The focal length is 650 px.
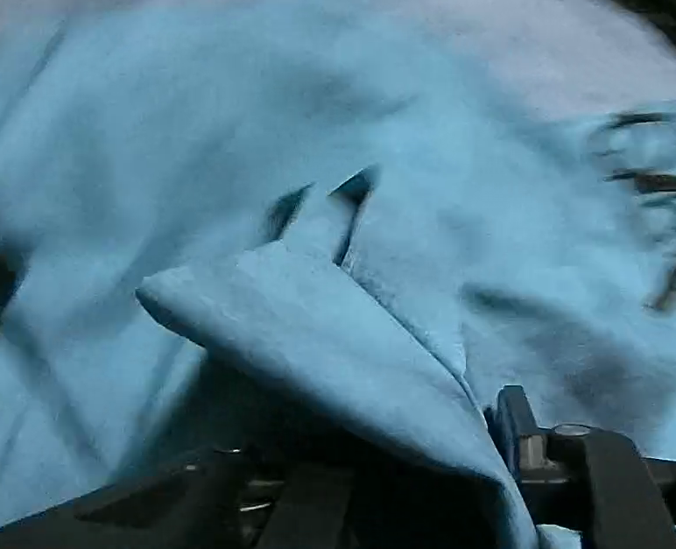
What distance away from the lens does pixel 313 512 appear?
7.7 cm

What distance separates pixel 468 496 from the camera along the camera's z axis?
89 millimetres

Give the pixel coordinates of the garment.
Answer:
[326, 320]

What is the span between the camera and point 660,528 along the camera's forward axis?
2.51 inches

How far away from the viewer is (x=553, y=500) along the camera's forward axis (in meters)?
0.090

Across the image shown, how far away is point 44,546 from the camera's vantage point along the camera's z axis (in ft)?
0.213

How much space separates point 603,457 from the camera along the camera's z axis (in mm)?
84
